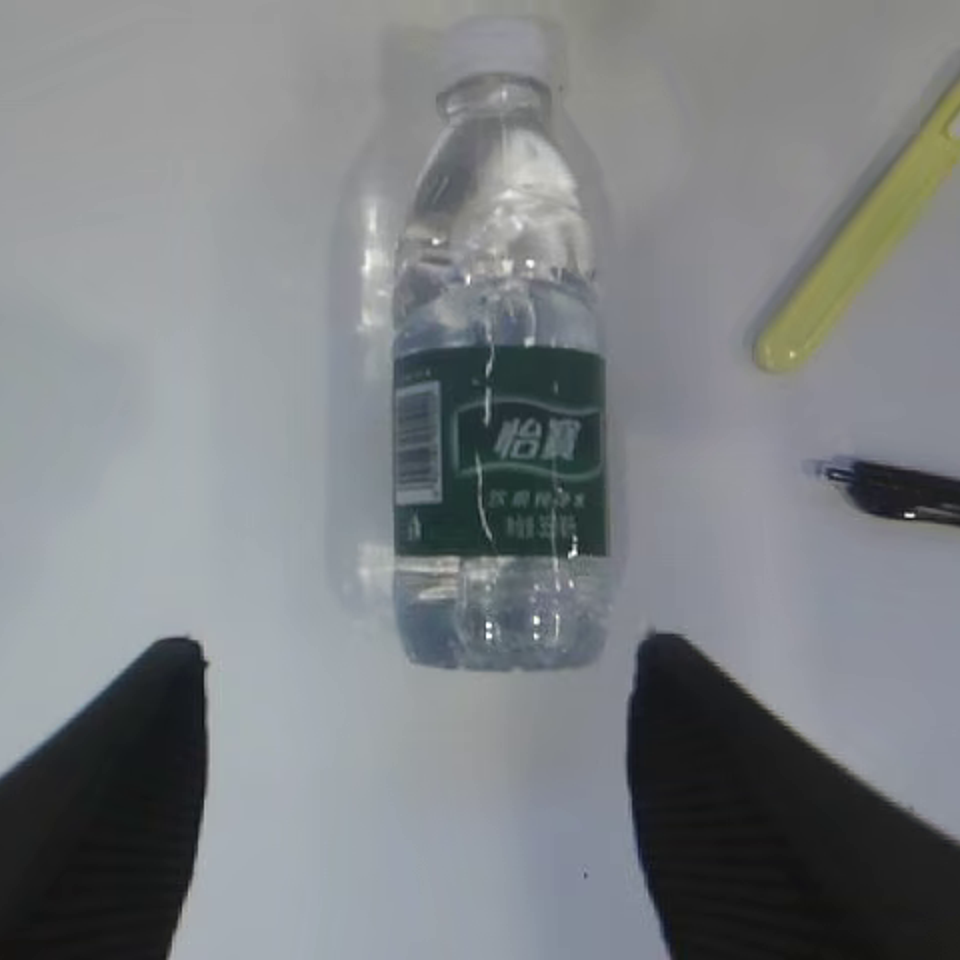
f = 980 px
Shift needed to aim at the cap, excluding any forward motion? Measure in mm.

right 19 millimeters / up 79 millimeters

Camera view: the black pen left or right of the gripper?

right

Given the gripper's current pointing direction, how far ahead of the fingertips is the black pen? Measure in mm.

183 millimeters

